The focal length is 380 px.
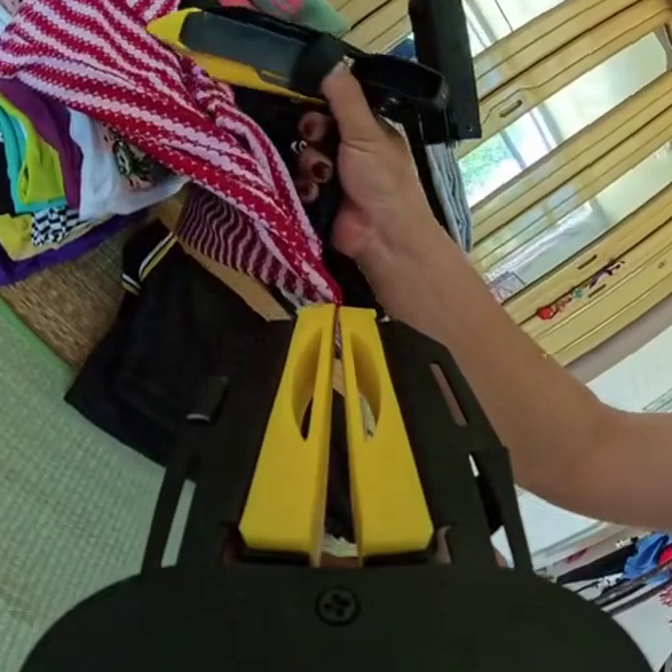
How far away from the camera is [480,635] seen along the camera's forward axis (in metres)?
0.04

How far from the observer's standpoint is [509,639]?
0.137 feet

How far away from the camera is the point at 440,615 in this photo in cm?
4.6

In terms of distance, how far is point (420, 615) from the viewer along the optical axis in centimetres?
4.6

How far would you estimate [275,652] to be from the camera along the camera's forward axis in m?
0.04

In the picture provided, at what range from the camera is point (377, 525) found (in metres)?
0.07

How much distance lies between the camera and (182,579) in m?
0.05
